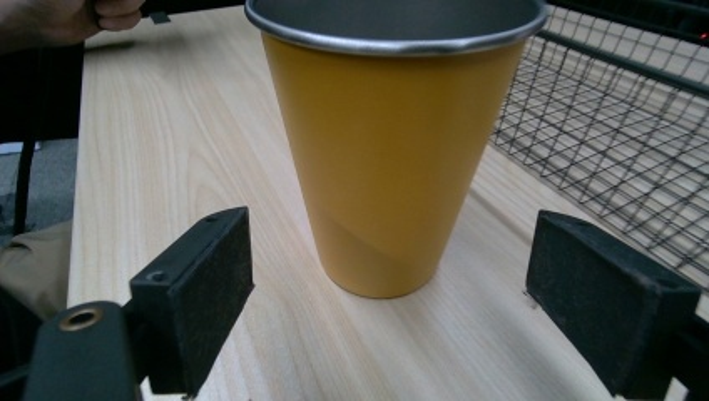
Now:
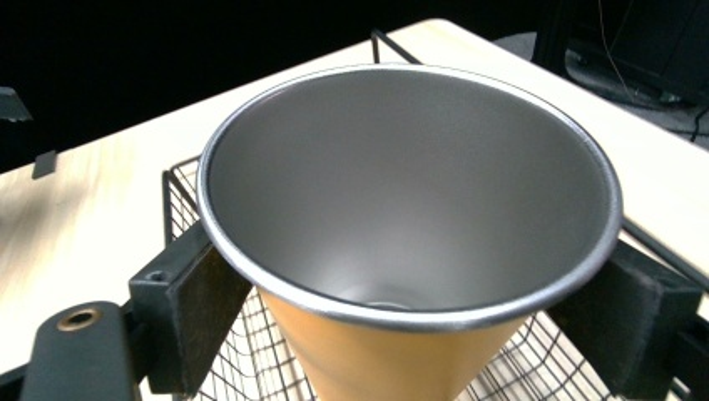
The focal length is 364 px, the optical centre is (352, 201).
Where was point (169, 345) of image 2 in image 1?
on the gripper
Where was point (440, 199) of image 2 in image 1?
out of view
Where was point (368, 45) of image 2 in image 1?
out of view
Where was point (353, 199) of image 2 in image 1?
out of view
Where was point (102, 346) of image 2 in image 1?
on the gripper
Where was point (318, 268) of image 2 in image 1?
out of view
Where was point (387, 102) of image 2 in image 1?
out of view
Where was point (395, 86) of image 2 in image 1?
out of view
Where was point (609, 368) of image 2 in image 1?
on the gripper
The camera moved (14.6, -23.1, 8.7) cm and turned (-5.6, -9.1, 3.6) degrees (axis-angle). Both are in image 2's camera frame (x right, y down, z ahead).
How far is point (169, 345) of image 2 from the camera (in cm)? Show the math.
Same point in image 1: it moves with the camera, so can't triangulate
Estimated depth ≈ 6.2 cm
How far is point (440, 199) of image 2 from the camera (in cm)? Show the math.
Same point in image 1: out of view, so can't triangulate
Estimated depth ≈ 10.5 cm
